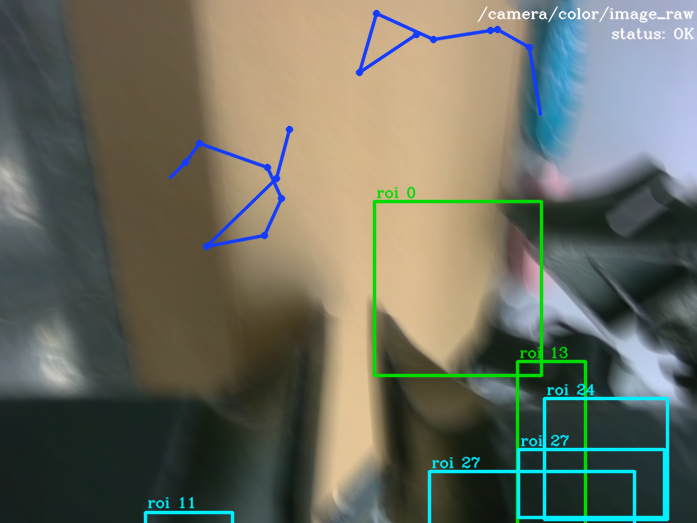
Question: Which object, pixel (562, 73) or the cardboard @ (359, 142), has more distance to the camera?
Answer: Pixel (562, 73).

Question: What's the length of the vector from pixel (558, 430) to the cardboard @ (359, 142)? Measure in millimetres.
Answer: Approx. 129 millimetres.

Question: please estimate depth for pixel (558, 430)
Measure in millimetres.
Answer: Approx. 32 millimetres.

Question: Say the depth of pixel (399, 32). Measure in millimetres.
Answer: Approx. 153 millimetres.

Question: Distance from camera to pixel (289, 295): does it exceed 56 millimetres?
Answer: Yes.

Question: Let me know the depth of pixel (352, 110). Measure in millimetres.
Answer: Approx. 141 millimetres.

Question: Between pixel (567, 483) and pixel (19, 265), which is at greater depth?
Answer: Pixel (19, 265).

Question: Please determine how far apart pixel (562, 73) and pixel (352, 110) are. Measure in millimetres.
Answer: Approx. 606 millimetres.

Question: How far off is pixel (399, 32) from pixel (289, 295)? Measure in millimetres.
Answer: Approx. 103 millimetres.

